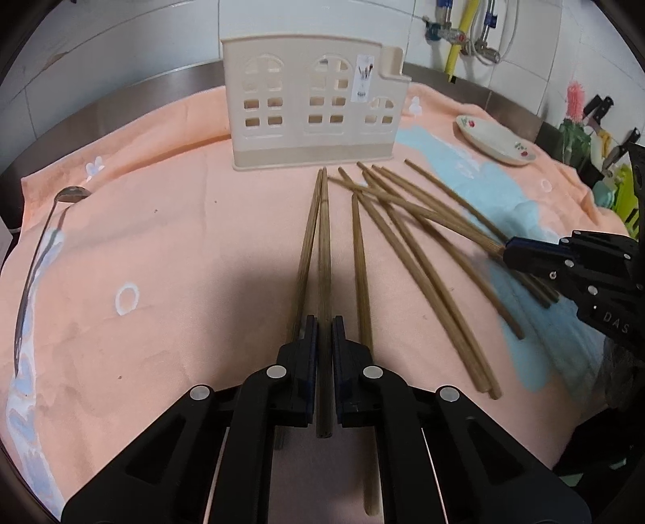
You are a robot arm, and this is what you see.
Work out how far the beige utensil holder at [315, 117] is from the camera's viewpoint. Answer in m.
0.215 m
For this image, is the camera closer to the peach towel at [161, 250] or not, when compared with the small white dish at [496, 141]?
Yep
Determine whether the spot at [449, 201] is positioned farther from the camera than the spot at [437, 298].
Yep
Assess if the spot at [308, 68] is at a larger distance from the camera than the spot at [459, 219].
Nope
